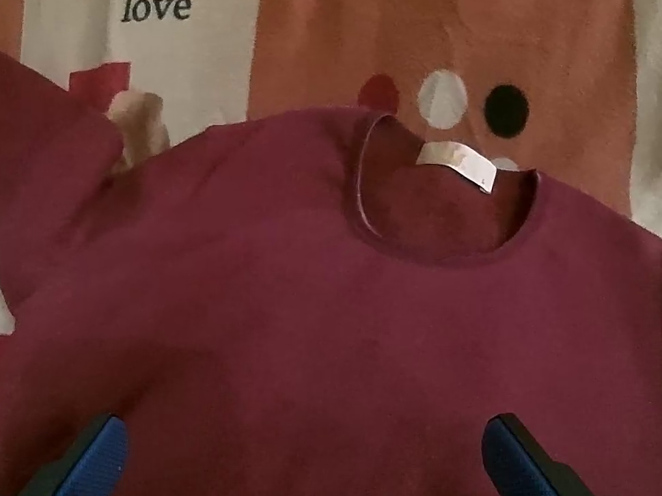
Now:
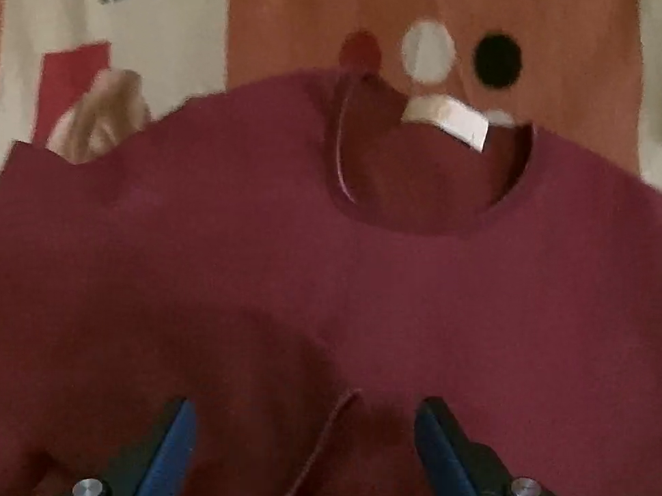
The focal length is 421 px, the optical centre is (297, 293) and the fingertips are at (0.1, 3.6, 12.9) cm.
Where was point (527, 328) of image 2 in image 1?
[530, 356]
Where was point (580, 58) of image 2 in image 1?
[580, 110]
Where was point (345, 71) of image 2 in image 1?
[364, 111]
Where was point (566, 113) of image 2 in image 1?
[566, 160]
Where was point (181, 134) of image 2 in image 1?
[201, 160]
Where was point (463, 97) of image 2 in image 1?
[473, 143]
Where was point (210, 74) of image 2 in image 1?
[232, 104]
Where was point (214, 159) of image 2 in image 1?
[234, 189]
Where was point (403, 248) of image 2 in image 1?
[419, 282]
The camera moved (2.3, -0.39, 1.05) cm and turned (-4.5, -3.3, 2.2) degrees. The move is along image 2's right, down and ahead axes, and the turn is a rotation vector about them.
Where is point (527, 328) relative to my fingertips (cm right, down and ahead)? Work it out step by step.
Match in image 1: (530, 356)
Lens distortion: too large to triangulate
Estimated depth: about 13.6 cm
Right of the camera: about 8.3 cm
Down from the camera: about 1.3 cm
From the fingertips = (right, down, depth) - fingertips = (8.3, 1.3, 13.6) - (0.1, 3.6, 12.9) = (8.2, -2.3, 0.7) cm
Between the fingers? no
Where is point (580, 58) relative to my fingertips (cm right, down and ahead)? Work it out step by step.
Match in image 1: (580, 110)
Lens distortion: large, but it has little effect on this depth
With the camera's turn undone = (580, 110) rotated by (4.5, 3.3, -2.2) degrees = (621, 48)
Shift in x = 621 - 580 = 41 px
Pixels from centre = 621 - 297 = 324 px
Depth = (focal length * move right - pixels from centre * move ahead) / shift = (421 * 2.3 - 324 * 1.05) / 41 = (968.3 - 340.2) / 41 = 628.1 / 41 = 15.3 cm
Right of the camera: about 14.5 cm
Down from the camera: about -12.0 cm
From the fingertips = (right, down, depth) - fingertips = (14.5, -12.0, 15.3) - (0.1, 3.6, 12.9) = (14.4, -15.6, 2.4) cm
Between the fingers? no
